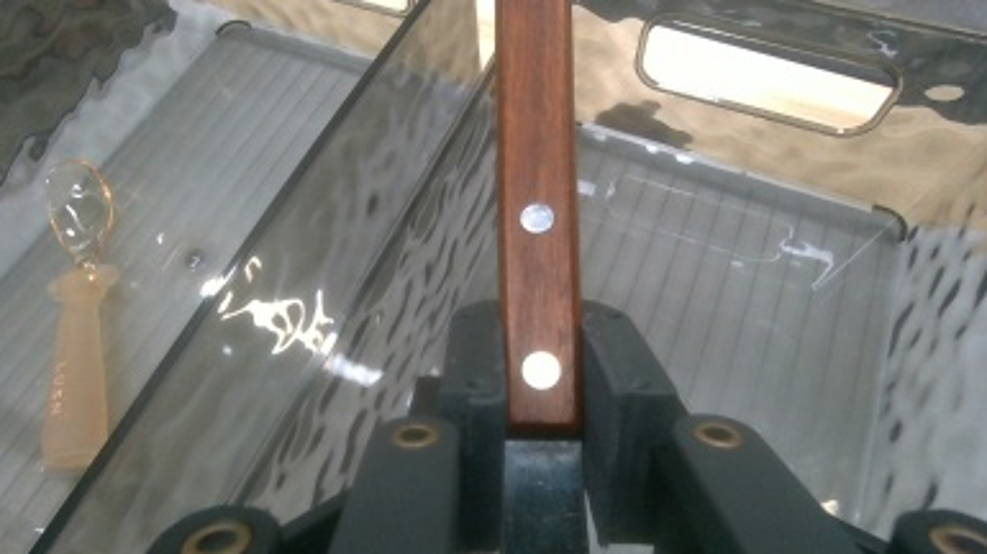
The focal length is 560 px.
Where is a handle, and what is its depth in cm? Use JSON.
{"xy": [78, 416], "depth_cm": 19.2}
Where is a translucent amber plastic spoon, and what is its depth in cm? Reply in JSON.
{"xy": [78, 191], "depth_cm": 23.9}
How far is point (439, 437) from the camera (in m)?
0.07
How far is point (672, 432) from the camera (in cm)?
7.2
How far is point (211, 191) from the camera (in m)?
0.24
